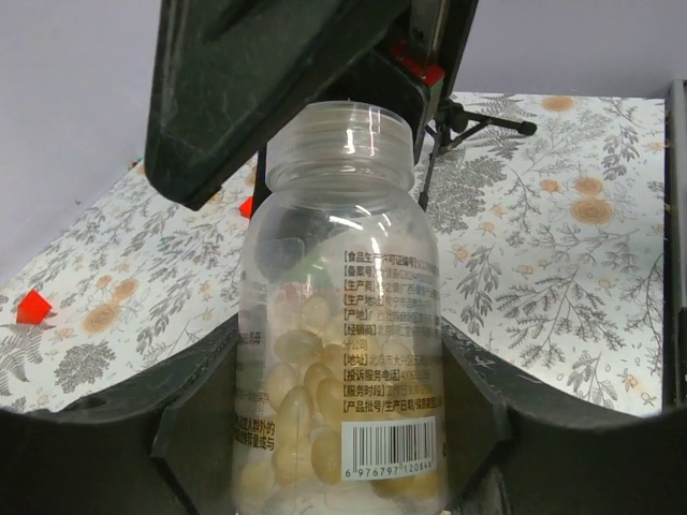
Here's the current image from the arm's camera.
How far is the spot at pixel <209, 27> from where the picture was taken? 93 mm
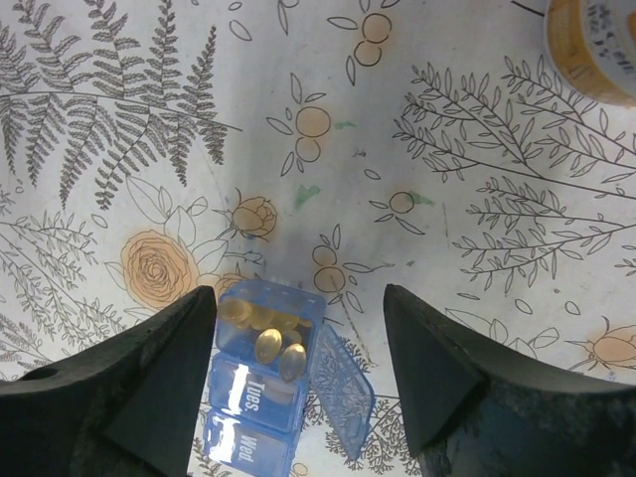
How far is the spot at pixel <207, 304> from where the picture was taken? 138 mm
